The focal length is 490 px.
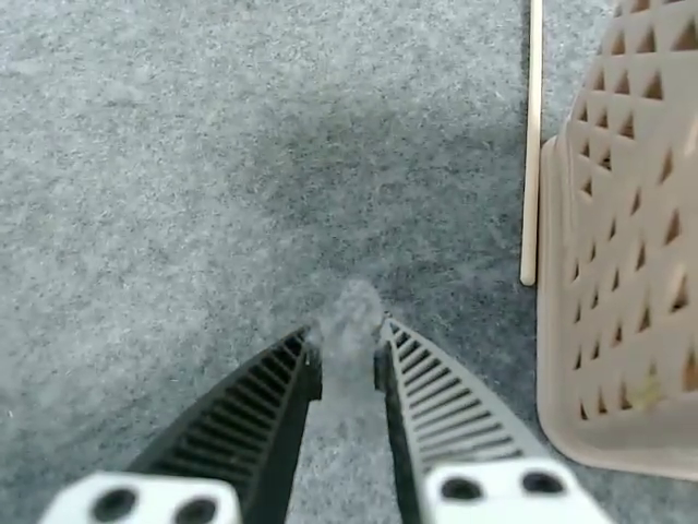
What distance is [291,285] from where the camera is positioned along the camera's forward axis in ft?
0.691

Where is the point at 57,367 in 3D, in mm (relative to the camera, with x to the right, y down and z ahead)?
(-121, 44, 205)

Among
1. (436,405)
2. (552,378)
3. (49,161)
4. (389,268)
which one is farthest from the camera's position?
(49,161)

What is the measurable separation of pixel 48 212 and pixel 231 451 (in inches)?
7.95

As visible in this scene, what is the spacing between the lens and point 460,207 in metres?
0.219

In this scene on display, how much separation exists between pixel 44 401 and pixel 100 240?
0.072 m

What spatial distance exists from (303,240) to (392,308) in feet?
0.165

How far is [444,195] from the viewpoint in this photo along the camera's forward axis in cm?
22.2

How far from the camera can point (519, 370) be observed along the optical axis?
0.189 meters

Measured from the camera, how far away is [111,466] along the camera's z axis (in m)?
0.187

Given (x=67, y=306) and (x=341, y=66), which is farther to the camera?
(x=341, y=66)

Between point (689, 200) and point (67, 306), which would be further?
point (67, 306)

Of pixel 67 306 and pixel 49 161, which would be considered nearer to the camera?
pixel 67 306

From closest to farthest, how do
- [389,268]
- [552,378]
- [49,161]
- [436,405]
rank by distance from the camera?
[436,405] < [552,378] < [389,268] < [49,161]

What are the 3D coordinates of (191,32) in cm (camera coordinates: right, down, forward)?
(-8.9, -12.9, 28.0)

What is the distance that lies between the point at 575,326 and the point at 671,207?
0.212 ft

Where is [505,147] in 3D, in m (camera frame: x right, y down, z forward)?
(0.073, -0.053, 0.230)

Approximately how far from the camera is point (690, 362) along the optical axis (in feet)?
0.325

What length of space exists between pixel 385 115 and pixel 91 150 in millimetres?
150

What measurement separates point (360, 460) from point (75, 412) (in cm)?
11.4

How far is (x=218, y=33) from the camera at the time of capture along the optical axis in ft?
0.913

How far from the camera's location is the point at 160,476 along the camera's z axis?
7.9 cm

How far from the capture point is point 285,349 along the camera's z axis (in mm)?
122
